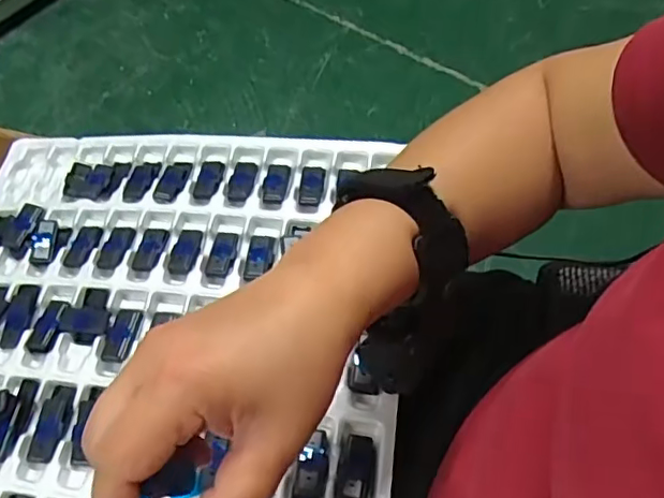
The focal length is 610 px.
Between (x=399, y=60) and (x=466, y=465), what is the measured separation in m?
0.994

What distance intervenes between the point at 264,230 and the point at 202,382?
0.246m

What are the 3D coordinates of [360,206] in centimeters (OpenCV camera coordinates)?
(1.3, -2.0, 28.7)

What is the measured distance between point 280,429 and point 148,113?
3.441ft

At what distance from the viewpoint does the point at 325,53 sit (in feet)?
3.927

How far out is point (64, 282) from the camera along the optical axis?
1.396 feet

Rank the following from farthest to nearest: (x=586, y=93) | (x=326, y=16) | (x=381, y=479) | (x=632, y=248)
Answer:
(x=326, y=16)
(x=632, y=248)
(x=381, y=479)
(x=586, y=93)

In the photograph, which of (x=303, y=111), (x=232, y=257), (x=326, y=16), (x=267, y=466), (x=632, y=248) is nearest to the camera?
(x=267, y=466)

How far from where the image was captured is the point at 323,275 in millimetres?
250

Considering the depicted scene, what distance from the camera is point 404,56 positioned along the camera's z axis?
119.4cm

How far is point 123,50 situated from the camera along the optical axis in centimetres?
123.2

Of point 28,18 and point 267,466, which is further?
point 28,18

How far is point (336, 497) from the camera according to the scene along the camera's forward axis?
34.5 centimetres

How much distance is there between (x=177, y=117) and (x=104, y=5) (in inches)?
14.84

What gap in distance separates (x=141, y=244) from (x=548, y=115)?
29.0cm

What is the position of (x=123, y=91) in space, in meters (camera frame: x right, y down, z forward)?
(-0.414, -0.312, 1.176)

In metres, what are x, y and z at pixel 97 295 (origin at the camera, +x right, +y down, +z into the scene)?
(-0.167, 0.033, 0.420)

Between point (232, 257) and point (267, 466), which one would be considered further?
point (232, 257)

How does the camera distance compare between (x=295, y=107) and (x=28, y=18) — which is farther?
(x=28, y=18)

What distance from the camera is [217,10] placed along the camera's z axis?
129.9 centimetres

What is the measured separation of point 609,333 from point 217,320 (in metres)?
0.137

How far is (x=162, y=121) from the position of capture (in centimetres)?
114.8

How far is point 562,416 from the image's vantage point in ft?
0.770
